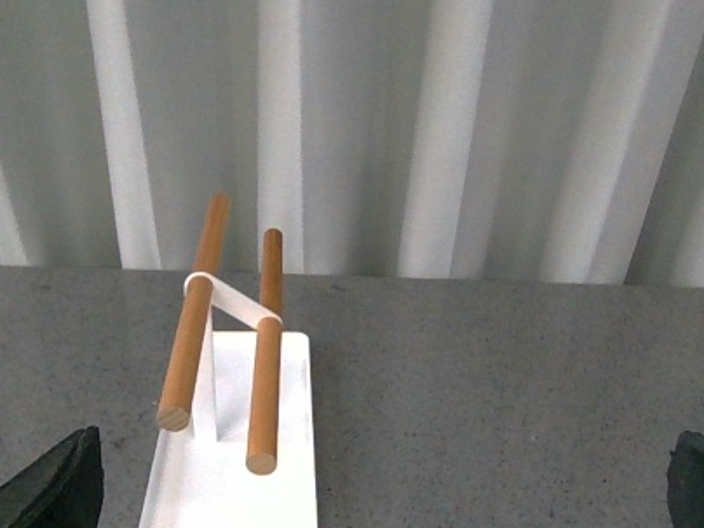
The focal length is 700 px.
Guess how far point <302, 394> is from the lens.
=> I'd say 52.4 cm.
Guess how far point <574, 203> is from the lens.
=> I'd say 69.7 cm.
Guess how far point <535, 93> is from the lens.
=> I'd say 65.1 cm.
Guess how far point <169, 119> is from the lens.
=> I'd say 63.2 cm.
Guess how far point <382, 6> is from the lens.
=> I'd say 60.7 cm.
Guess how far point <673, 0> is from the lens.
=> I'd say 58.9 cm.
